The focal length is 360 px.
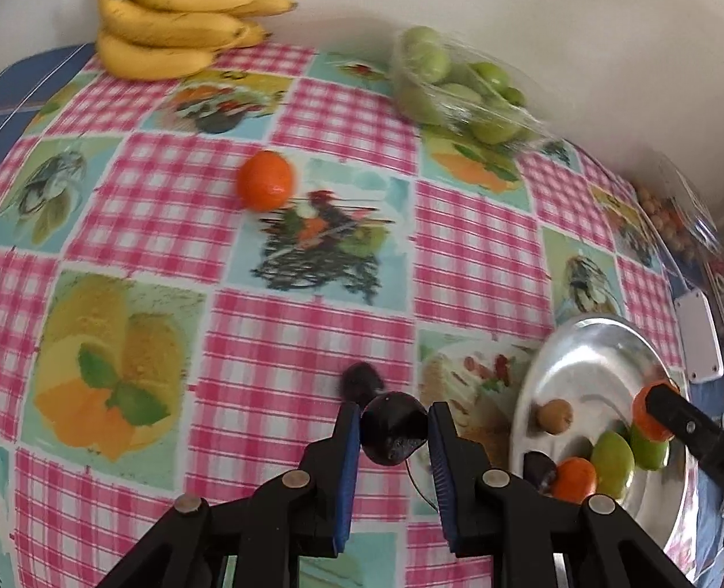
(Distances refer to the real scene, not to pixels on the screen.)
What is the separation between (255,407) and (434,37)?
362mm

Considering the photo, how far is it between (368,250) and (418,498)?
16.0 centimetres

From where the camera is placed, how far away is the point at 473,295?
0.24 meters

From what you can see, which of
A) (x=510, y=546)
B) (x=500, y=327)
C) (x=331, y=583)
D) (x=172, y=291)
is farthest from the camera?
(x=500, y=327)

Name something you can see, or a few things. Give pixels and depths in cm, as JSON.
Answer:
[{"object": "dark plum", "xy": [394, 436], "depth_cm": 11.4}, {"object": "small brown fruit", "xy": [555, 415], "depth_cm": 19.7}, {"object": "metal bowl", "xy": [593, 370], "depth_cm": 24.3}, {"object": "loose orange", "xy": [265, 180], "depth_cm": 20.4}]

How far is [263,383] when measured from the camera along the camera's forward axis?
0.602 ft

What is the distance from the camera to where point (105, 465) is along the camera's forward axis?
138 millimetres

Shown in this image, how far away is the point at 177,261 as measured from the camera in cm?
20.0

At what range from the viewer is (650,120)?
1.127ft

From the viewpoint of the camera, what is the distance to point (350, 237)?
0.24 m

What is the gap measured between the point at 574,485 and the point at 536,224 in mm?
228

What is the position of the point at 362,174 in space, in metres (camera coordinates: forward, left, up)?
(0.265, 0.000, 0.093)

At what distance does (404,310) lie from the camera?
8.83 inches

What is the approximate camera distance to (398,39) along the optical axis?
296 mm

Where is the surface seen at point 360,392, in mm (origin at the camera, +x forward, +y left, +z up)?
(176, 1, -50)

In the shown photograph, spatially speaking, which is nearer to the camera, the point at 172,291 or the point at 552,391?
the point at 172,291

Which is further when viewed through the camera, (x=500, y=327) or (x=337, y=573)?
(x=500, y=327)

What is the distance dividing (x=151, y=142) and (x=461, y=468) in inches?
11.85
